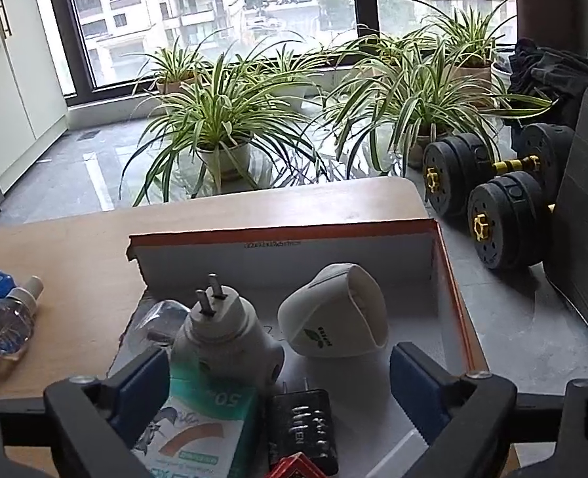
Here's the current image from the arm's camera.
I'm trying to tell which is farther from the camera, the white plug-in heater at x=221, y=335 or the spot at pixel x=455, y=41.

spot at pixel x=455, y=41

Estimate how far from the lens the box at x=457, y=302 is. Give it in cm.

25.3

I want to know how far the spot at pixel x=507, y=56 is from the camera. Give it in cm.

132.4

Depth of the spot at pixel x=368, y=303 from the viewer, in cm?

27.0

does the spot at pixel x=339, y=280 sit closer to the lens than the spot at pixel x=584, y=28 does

yes

